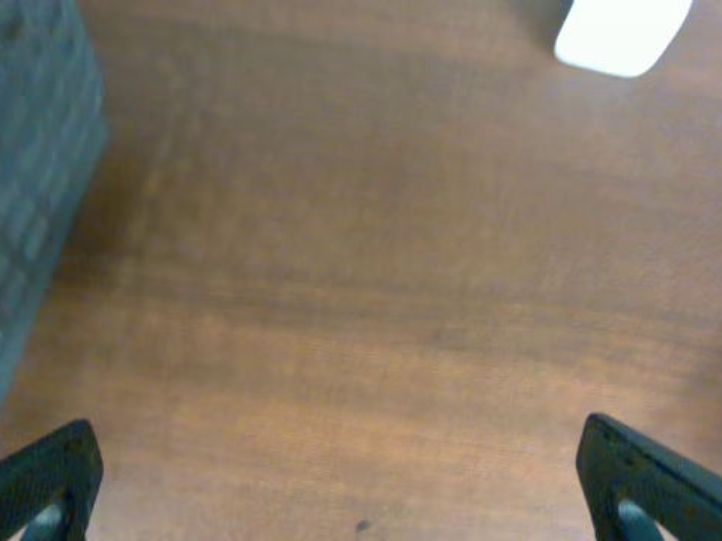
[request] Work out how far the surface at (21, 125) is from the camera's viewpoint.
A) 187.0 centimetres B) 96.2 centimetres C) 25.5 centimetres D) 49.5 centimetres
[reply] C)
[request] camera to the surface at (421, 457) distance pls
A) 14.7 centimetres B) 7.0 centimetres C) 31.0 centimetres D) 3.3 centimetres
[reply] C)
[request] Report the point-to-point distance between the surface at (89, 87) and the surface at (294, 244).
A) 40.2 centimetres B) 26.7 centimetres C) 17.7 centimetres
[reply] C)
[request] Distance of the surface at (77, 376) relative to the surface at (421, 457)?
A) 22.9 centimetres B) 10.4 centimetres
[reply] A)
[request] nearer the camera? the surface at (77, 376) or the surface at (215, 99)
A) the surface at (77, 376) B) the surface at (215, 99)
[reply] A)
